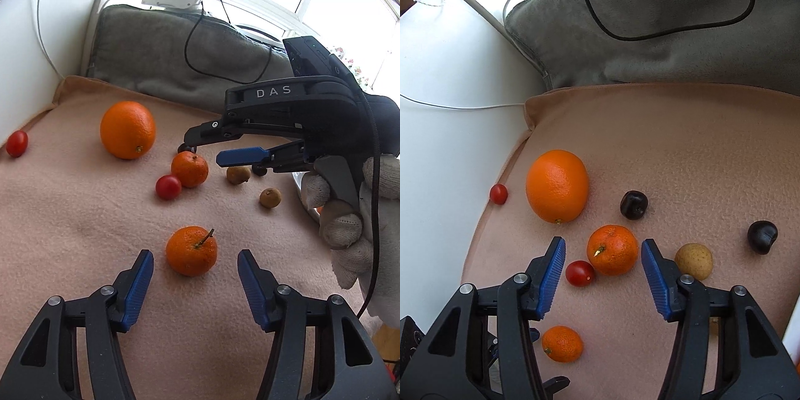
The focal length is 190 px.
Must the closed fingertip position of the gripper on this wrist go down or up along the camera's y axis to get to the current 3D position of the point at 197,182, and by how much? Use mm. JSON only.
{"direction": "up", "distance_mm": 56}

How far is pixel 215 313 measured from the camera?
0.117 meters

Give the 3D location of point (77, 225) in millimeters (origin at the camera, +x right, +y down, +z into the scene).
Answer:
(-97, 20, 127)

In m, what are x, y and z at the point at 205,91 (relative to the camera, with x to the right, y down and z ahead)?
(0.012, -0.206, 0.316)

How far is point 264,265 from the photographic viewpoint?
0.527ft

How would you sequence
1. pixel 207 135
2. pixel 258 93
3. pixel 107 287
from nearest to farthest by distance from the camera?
pixel 107 287
pixel 258 93
pixel 207 135

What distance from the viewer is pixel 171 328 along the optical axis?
102mm

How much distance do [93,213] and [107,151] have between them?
0.091 meters

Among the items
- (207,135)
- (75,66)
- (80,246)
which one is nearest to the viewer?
(80,246)

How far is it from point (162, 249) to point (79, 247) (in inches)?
2.57

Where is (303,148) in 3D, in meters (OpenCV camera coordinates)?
(0.096, -0.048, 0.154)

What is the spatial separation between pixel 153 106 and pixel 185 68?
0.096 meters

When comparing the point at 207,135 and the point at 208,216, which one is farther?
the point at 208,216

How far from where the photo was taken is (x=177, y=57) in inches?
10.57

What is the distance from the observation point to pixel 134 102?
7.40 inches

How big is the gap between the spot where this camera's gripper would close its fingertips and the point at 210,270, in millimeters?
25

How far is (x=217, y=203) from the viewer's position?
0.200 m

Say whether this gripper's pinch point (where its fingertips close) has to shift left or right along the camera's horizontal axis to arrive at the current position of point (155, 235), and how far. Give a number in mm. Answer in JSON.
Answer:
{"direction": "left", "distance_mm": 32}

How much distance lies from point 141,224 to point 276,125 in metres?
0.127

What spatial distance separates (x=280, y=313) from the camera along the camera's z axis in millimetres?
64

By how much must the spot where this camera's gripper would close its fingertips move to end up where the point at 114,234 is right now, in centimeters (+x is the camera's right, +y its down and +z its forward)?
(-6.3, -1.1, 0.5)

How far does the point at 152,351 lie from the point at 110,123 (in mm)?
203

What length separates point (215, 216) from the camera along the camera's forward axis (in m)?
0.186

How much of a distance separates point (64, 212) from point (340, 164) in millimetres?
213

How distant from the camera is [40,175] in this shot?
5.52 inches

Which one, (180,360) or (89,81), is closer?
(180,360)

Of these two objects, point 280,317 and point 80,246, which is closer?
point 280,317
